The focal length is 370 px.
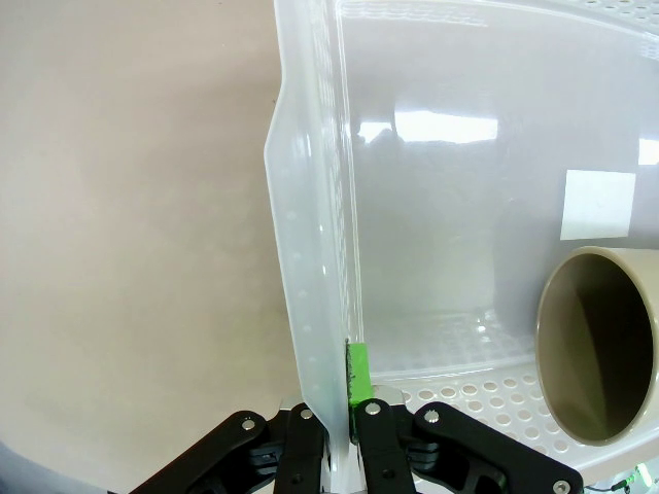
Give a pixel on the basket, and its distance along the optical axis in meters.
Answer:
(309, 206), 0.081 meters

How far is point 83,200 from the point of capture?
0.165m

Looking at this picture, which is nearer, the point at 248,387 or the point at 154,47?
the point at 154,47

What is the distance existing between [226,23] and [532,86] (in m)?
0.140

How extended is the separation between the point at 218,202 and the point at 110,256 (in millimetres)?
72

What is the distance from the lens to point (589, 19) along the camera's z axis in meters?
0.126

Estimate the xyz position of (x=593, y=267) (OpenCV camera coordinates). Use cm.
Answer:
(14.1, 0.8, 16.4)

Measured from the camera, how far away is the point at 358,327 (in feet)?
0.617

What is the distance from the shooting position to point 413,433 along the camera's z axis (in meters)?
0.091

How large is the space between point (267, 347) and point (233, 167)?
9.3cm

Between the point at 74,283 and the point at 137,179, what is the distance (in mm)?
81

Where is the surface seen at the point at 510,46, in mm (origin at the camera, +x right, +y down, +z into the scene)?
(82, -93, 137)

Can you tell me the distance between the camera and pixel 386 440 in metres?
0.083

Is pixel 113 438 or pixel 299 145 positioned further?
pixel 113 438

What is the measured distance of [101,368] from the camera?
8.02 inches

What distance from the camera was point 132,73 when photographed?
142mm

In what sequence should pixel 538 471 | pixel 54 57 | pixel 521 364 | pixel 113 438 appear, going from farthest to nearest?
1. pixel 113 438
2. pixel 521 364
3. pixel 54 57
4. pixel 538 471

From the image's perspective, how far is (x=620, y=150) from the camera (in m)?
0.149
